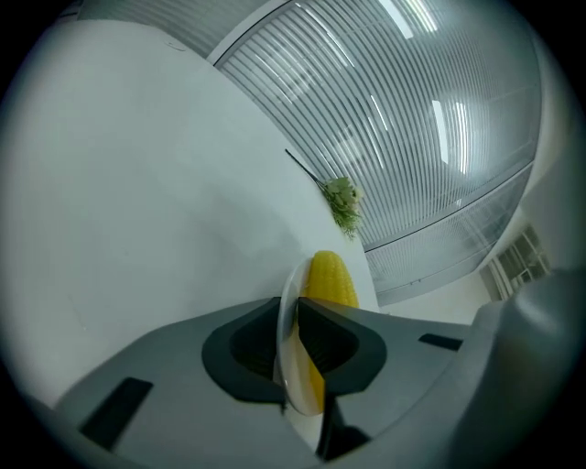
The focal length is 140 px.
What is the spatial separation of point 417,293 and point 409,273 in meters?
0.478

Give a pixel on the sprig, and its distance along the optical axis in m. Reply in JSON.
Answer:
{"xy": [341, 201], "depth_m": 0.383}

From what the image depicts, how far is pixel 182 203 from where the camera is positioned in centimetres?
7.6

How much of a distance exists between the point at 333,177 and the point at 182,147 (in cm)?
48.1

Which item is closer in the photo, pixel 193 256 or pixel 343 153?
pixel 193 256

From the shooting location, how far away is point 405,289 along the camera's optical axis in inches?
47.72

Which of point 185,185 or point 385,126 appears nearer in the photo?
point 185,185

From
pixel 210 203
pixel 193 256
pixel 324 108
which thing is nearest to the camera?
pixel 193 256

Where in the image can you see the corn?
(330,279)

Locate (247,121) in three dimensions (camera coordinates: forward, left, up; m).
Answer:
(0.205, 0.085, 0.206)

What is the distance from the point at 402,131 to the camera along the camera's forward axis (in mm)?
323

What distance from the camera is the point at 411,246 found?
2.477 ft

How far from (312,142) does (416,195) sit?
0.517 m

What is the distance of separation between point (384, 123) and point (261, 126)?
1.247ft

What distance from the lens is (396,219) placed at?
1.999 feet

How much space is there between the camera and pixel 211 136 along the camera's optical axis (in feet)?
0.397

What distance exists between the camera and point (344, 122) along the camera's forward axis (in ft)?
1.105

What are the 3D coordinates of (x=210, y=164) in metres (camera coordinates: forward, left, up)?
(0.108, 0.077, 0.064)

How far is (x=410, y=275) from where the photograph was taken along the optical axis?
1053mm

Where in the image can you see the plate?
(291, 371)
